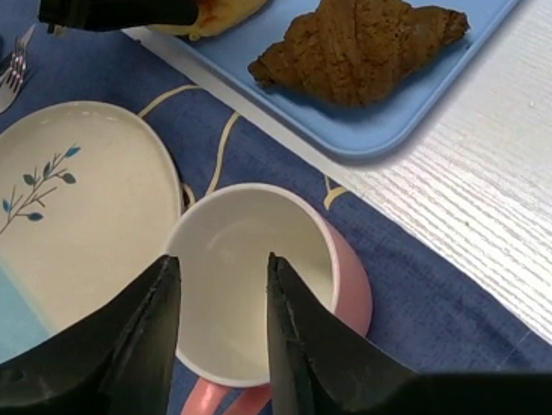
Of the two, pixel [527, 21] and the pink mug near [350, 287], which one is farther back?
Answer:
Pixel [527, 21].
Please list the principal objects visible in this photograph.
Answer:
Mug, plate, fork, tray, croissant, another baked item, cloth, gripper
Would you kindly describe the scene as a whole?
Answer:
Two dark gripper fingers extend over a pink mug with a pale, empty interior, which stands on a patterned blue cloth. A cream plate with a leafy sprig design lies to the left, with part of a fork above it. At the top, a blue tray holds a brown croissant and another baked item that is partly hidden by a black object, while a white surface is visible to the right.
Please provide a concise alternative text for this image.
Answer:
Gripper above a pink mug beside pastries
